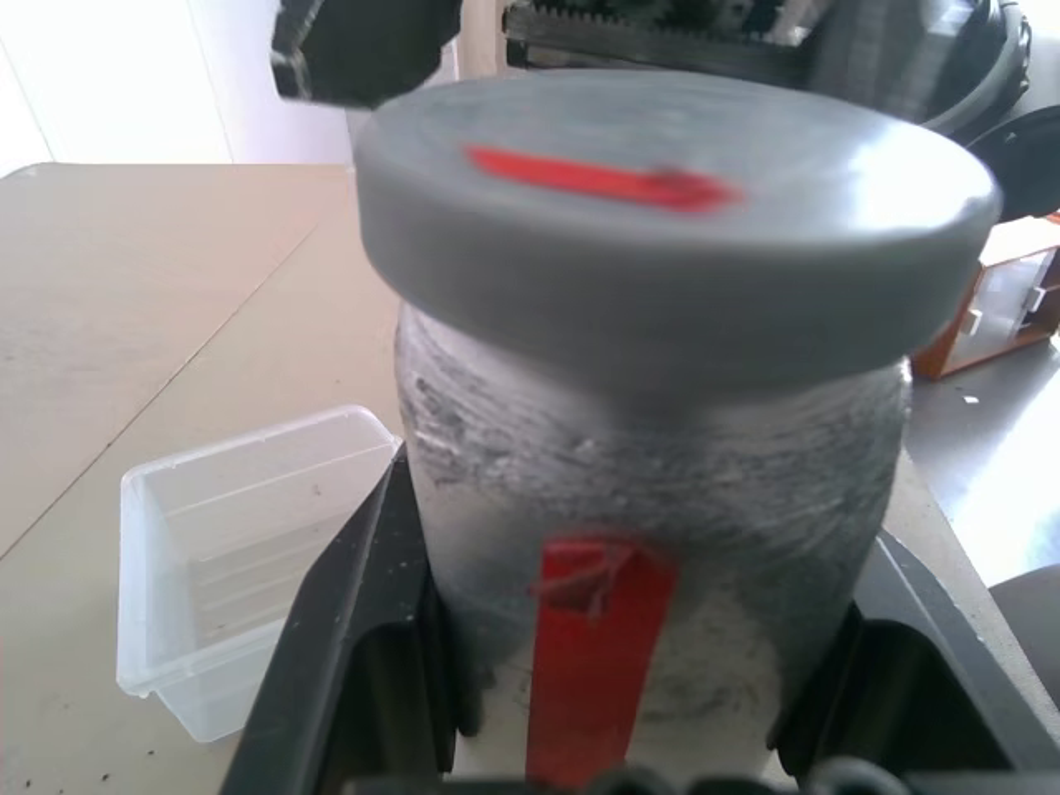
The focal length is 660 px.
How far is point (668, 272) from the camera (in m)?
0.047
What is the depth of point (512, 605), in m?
0.058
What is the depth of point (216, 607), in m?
0.244
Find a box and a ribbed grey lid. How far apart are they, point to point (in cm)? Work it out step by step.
Box: at (229, 520), depth ≈ 26.4 cm
Ribbed grey lid: at (837, 264), depth ≈ 4.7 cm
Gap across the image ≈ 15.6 cm
Depth gap = 26.4 - 4.7 = 21.7 cm
Straight-line distance = sqrt(gap across the image^2 + depth gap^2) = sqrt(15.6^2 + 21.7^2) = 26.7 cm
